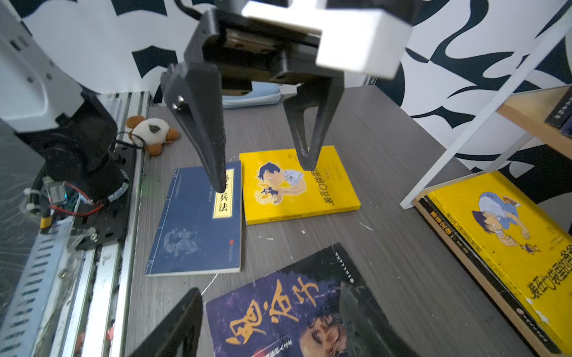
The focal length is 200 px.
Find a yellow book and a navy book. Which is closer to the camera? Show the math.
Yellow book: at (287, 192), depth ≈ 37.0 cm
Navy book: at (199, 231), depth ≈ 31.3 cm
Compare the depths: 31.3 < 37.0
Answer: navy book
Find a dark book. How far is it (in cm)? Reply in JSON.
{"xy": [450, 228], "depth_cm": 31.2}
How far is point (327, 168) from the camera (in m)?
0.412
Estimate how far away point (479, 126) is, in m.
0.253
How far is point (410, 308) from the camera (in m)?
0.284
